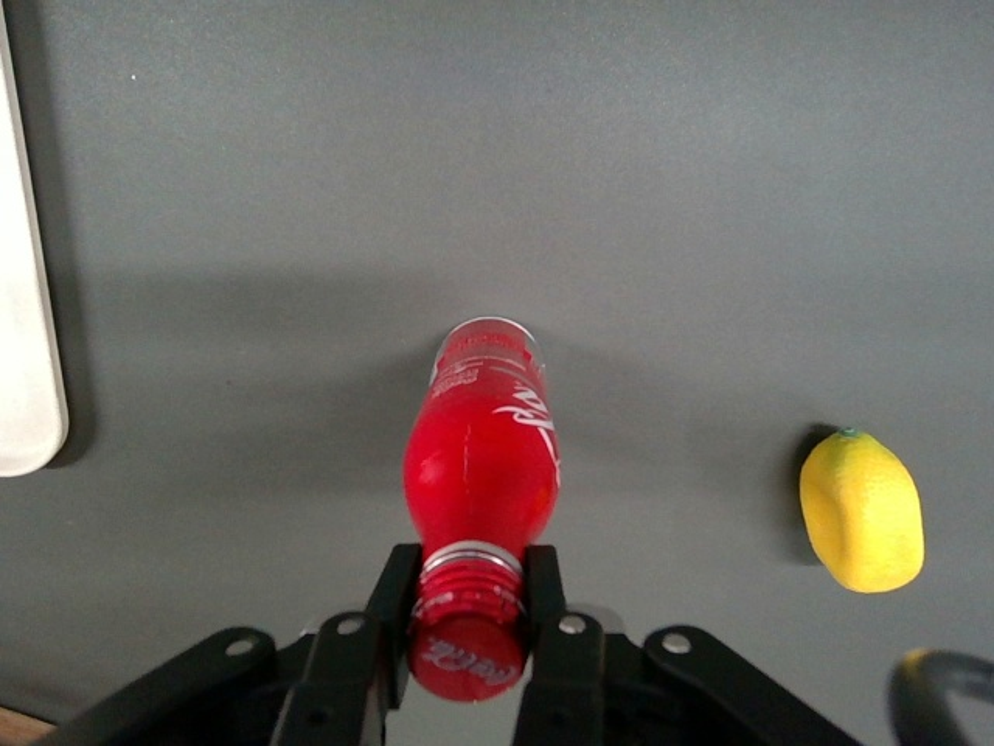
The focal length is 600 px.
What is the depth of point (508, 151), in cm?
25.8
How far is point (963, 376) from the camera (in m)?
0.30
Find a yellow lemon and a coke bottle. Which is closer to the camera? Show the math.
Yellow lemon: at (859, 512), depth ≈ 27.5 cm
Coke bottle: at (480, 460), depth ≈ 16.3 cm
Compare the depths: 16.3 < 27.5
Answer: coke bottle
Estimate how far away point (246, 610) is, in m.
0.34
